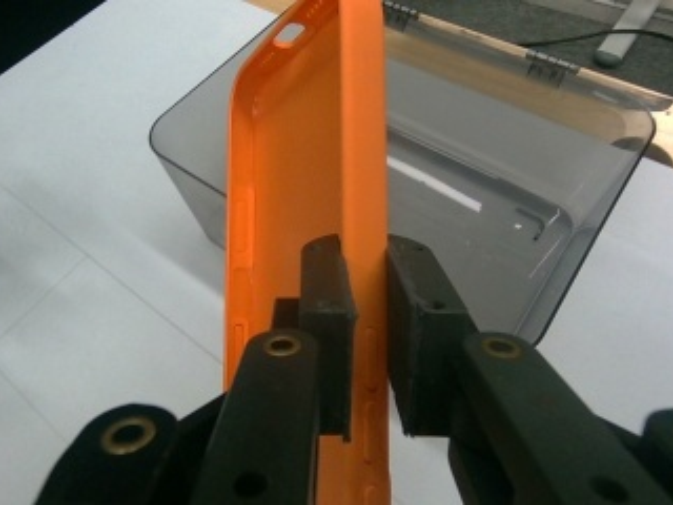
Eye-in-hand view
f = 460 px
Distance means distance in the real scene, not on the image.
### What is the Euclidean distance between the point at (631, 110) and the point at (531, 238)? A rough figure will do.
96 mm.

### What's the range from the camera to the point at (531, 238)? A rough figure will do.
317 mm.

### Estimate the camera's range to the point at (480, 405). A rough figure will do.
62 mm.

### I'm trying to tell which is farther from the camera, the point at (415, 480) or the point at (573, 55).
The point at (573, 55).

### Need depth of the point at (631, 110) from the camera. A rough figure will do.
260 mm.

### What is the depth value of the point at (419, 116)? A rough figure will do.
380 mm.

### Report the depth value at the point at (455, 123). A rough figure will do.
374 mm.

